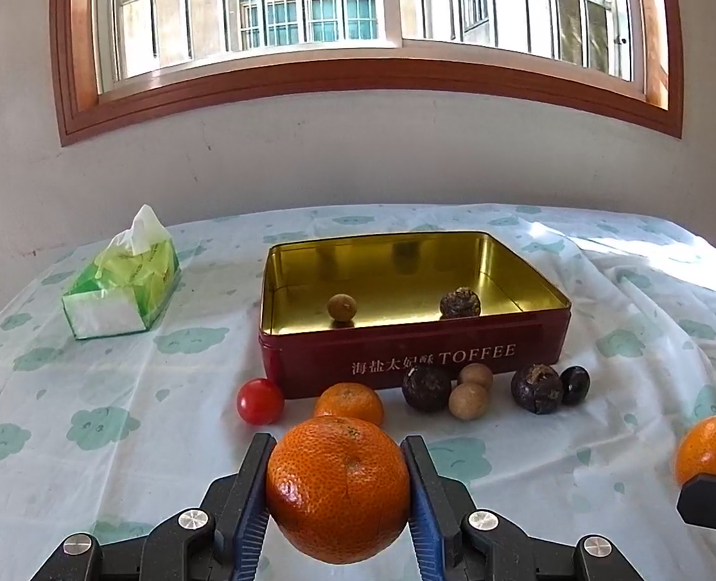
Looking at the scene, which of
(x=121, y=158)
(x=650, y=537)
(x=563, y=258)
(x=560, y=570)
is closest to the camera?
(x=560, y=570)

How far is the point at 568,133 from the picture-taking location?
76.1cm

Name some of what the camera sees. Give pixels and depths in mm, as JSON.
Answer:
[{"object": "brown longan", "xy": [341, 308], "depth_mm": 341}, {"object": "red toffee tin", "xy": [414, 360], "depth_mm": 264}, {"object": "green tissue pack", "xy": [122, 286], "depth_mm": 328}, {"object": "dark wrinkled fruit", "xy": [459, 304], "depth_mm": 337}, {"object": "red tomato", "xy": [259, 401], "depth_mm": 231}, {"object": "black plum", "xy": [574, 384], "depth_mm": 241}]

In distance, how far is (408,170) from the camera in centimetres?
79.4

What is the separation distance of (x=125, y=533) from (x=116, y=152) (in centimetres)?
82.7

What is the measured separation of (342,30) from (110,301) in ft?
2.821

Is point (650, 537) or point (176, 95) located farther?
point (176, 95)

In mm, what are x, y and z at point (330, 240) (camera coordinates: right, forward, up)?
(-28, 404, 51)

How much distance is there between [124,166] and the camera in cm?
73.9

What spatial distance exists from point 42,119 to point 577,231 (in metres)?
1.155

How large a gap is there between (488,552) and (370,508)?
0.101ft

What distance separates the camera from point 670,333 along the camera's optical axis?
0.296 meters

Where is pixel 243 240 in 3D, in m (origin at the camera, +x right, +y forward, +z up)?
(-0.168, 0.565, 0.076)

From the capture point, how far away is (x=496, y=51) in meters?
0.767

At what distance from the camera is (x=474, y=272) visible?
439 millimetres

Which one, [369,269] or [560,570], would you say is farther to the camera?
[369,269]

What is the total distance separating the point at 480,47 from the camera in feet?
2.512

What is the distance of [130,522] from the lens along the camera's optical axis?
16.4 cm
